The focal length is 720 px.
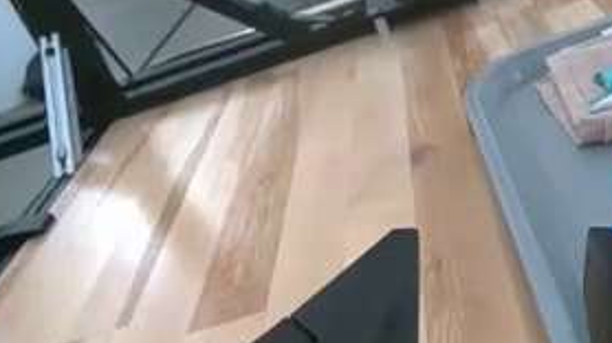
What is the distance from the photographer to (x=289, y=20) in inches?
30.03

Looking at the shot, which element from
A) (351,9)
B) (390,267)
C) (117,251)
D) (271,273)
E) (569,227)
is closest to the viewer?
(390,267)

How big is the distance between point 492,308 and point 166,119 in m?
0.490

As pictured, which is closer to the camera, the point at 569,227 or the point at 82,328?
the point at 569,227

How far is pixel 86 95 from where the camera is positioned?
0.807m

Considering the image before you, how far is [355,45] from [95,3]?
312 millimetres

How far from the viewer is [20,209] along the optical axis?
2.240 feet

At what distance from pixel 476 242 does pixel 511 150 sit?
0.082m

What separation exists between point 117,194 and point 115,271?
126 mm

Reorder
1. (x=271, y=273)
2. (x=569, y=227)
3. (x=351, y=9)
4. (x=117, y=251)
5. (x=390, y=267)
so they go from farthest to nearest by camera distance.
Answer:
(x=351, y=9) → (x=117, y=251) → (x=271, y=273) → (x=569, y=227) → (x=390, y=267)

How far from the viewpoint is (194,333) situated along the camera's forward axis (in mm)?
411

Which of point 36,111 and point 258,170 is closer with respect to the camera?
point 258,170

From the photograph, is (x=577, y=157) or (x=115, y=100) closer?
(x=577, y=157)

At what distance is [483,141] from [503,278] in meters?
0.102

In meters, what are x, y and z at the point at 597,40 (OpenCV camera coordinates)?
(0.199, -0.089, 0.458)

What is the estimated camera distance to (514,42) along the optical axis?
1.874 ft

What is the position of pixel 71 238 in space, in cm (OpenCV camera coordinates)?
(-17.5, 5.0, 58.9)

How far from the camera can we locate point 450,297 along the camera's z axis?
1.136ft

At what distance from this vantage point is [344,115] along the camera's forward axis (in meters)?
0.584

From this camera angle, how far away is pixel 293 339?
0.071 m

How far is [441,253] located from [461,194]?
53 millimetres

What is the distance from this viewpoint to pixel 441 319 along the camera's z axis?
1.101 feet

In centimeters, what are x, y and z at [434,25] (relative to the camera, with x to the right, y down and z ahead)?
(12.7, -14.3, 68.2)
